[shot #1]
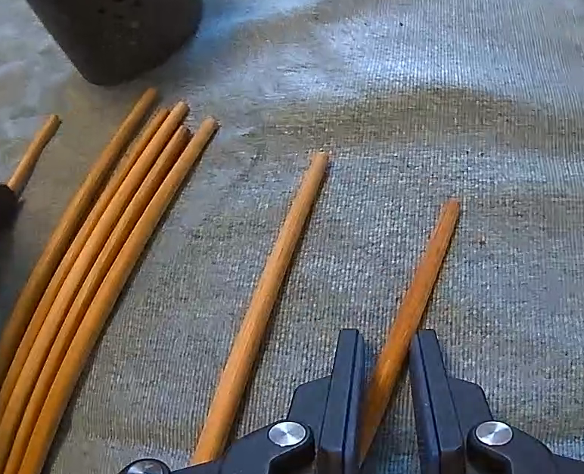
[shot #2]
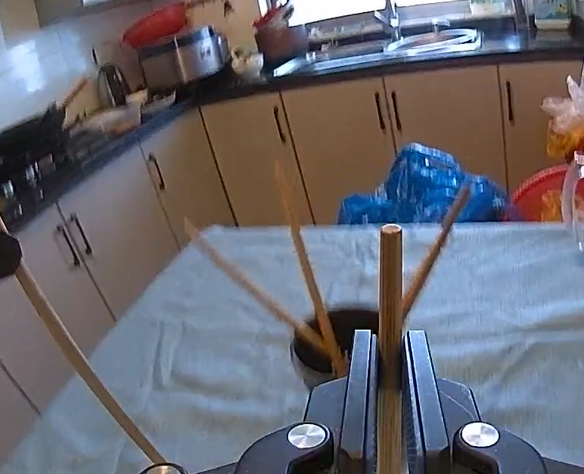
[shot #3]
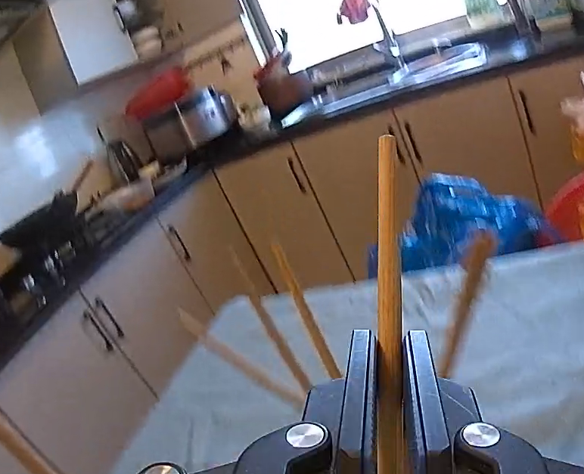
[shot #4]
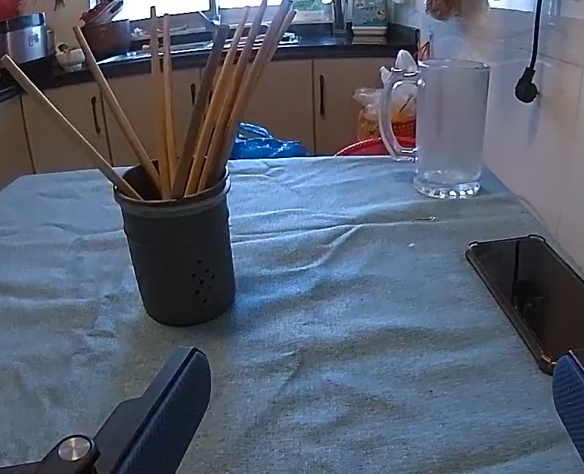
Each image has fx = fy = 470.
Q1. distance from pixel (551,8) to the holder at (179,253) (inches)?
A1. 24.3

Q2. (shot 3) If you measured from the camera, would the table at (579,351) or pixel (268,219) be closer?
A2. table at (579,351)

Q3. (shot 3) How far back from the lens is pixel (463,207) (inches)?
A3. 32.5

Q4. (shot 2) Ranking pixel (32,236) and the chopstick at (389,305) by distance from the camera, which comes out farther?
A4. pixel (32,236)

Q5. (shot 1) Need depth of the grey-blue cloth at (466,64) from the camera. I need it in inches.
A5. 6.3

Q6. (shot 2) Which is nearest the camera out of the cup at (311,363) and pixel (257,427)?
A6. cup at (311,363)

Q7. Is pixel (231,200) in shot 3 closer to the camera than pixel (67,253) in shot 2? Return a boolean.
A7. False

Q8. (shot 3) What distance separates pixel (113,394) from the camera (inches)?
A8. 45.7

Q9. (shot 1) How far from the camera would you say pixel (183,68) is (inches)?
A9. 7.7

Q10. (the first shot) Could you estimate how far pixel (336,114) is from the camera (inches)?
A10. 6.4

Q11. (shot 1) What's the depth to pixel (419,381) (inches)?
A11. 3.7

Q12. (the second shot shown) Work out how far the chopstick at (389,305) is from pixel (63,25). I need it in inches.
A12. 81.4

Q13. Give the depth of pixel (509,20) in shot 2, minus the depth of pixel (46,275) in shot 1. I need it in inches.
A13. 55.5

